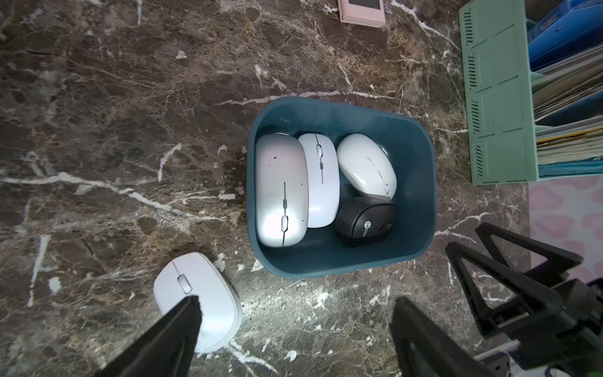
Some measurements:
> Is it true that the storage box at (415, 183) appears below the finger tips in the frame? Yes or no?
no
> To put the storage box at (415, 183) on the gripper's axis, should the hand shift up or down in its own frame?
down
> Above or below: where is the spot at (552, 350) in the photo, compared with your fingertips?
below
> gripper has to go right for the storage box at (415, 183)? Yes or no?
yes
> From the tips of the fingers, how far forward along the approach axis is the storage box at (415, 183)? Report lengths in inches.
approximately 8.0 inches
